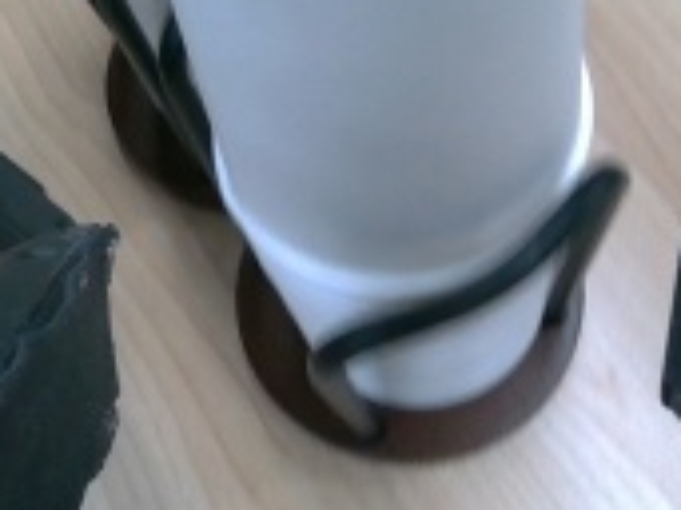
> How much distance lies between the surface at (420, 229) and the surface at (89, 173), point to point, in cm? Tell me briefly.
Measured point to point, the surface at (420, 229) and the surface at (89, 173) are 20 centimetres apart.
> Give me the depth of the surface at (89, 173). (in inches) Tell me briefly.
From the viewpoint of this photo, the surface at (89, 173) is 12 inches away.
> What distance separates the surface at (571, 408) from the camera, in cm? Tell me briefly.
The range from the camera to the surface at (571, 408) is 26 centimetres.
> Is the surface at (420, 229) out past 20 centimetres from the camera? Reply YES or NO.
NO
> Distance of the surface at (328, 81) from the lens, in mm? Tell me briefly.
From where the picture was taken, the surface at (328, 81) is about 118 millimetres away.
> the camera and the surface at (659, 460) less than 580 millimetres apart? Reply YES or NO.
YES
